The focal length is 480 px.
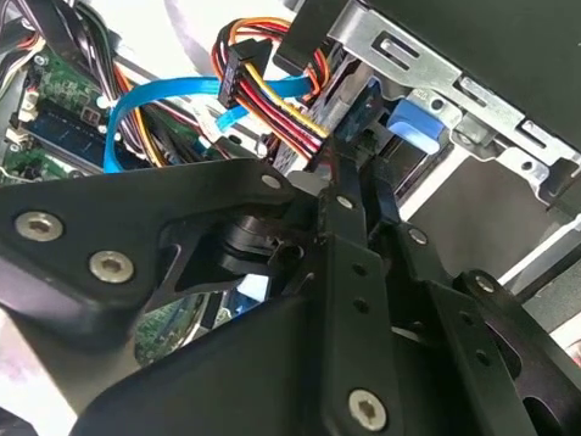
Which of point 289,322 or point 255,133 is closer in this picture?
point 289,322

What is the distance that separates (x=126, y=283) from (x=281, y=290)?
4.4 centimetres

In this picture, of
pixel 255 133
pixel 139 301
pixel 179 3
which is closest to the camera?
pixel 139 301

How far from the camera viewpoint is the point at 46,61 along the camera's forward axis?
0.977ft

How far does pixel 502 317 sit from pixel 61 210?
0.094 metres

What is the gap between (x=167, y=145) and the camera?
0.263 metres

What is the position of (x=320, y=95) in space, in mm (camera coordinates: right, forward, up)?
(13, 202, 52)

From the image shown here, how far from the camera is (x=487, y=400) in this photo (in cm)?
7.7

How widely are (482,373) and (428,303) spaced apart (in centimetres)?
2.1

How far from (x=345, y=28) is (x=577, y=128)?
6.5 centimetres

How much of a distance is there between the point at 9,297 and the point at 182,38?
25.8cm

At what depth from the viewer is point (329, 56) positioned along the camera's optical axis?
0.197 meters

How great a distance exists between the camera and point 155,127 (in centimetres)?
26.0

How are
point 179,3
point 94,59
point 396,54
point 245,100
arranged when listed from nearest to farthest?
point 396,54
point 245,100
point 94,59
point 179,3

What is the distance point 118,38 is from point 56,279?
0.891ft

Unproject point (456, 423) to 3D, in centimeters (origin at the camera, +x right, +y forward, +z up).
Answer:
(2.7, 7.8, -3.4)

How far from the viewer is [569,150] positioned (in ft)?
0.425

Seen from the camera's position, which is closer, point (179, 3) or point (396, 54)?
point (396, 54)

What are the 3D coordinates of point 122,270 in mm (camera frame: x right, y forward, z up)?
(-26, 76, -8)

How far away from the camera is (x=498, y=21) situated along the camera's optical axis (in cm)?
10.7

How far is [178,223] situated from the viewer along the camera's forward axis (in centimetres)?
9.2

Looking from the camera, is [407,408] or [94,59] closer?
[407,408]

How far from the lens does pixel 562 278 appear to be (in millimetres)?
150
